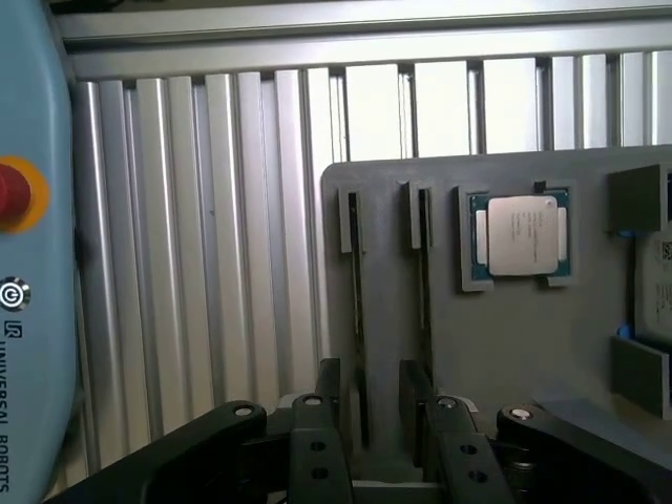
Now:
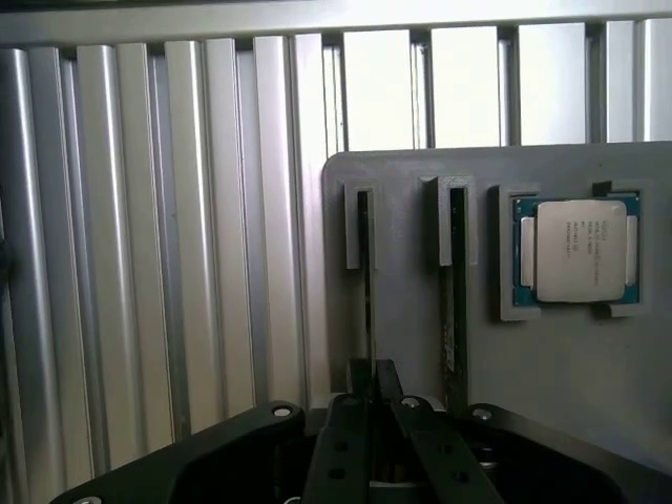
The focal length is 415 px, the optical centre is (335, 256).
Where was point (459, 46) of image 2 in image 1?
[437, 77]
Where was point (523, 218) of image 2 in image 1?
[477, 211]
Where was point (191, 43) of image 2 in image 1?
[226, 76]
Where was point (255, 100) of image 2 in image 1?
[276, 120]
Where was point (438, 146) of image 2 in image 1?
[418, 156]
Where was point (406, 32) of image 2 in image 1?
[395, 66]
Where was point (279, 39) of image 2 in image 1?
[295, 72]
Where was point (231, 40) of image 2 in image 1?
[257, 73]
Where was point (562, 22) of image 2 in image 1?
[517, 57]
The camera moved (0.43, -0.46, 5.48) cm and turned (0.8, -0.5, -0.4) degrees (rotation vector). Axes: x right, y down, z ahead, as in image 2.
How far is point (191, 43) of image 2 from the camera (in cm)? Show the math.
Match in image 1: (226, 76)
Lens distortion: small
With the camera's turn undone = (226, 76) rotated by (-0.8, 0.5, 0.4) degrees = (232, 82)
Shift in x = 232 - 191 = 41 px
Pixels from centre = 232 - 335 = -103 px
Depth = (focal length * move right - pixels from centre * move ahead) / shift = (415 * 0.43 - (-103) * 5.48) / 41 = (178.45 - (-564.44)) / 41 = 742.89 / 41 = 18.1 cm
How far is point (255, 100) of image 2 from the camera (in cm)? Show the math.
Match in image 1: (276, 120)
Lens distortion: small
With the camera's turn undone = (276, 120) rotated by (-0.8, 0.5, 0.4) degrees = (281, 126)
Shift in x = 281 - 255 = 26 px
Pixels from centre = 281 - 335 = -54 px
Depth = (focal length * move right - pixels from centre * move ahead) / shift = (415 * 0.43 - (-54) * 5.48) / 26 = (178.45 - (-295.92)) / 26 = 474.37 / 26 = 18.2 cm
